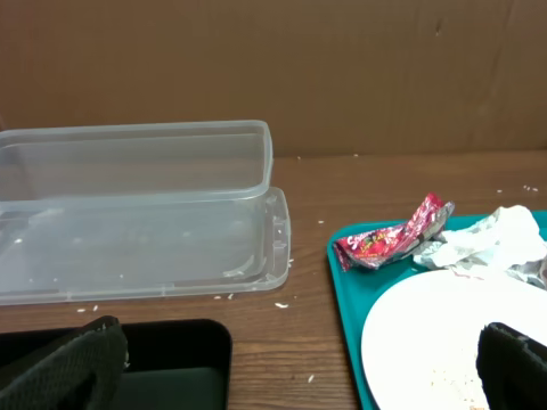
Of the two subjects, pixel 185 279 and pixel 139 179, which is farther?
pixel 139 179

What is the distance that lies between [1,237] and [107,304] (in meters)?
0.15

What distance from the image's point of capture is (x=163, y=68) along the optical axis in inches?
21.81

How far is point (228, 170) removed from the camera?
45.6 cm

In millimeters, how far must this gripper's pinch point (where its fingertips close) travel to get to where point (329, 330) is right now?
222

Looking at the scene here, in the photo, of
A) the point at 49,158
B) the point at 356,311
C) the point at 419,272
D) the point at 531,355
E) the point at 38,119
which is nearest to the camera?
the point at 531,355

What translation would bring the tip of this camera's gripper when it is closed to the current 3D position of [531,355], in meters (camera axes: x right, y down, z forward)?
(0.046, -0.003, -0.024)

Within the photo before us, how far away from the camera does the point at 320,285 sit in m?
0.35

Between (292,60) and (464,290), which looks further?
(292,60)

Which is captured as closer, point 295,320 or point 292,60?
point 295,320

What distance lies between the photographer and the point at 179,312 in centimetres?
33.0

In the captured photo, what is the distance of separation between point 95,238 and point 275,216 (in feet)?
0.63

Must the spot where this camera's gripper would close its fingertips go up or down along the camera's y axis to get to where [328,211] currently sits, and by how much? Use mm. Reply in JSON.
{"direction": "up", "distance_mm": 26}

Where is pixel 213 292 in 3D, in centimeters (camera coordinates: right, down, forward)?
(-5.5, 8.1, 34.9)

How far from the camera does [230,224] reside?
33.6cm

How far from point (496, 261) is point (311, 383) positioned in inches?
8.04

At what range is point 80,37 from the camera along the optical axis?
1.756 feet

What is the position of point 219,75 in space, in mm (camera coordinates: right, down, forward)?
(-79, -191, 556)

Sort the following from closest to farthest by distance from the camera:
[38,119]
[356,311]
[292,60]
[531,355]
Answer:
[531,355]
[356,311]
[292,60]
[38,119]

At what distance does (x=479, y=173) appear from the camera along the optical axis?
1.750 feet

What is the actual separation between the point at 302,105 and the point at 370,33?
142 mm

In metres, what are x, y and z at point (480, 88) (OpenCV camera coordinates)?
(0.324, -0.183, 0.553)

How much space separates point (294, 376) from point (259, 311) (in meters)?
0.07

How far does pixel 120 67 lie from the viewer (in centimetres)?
55.5

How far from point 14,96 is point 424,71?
0.62 meters

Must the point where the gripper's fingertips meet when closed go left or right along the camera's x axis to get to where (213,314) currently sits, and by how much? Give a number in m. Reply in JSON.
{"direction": "left", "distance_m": 0.058}

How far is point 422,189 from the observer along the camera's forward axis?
49.9 centimetres
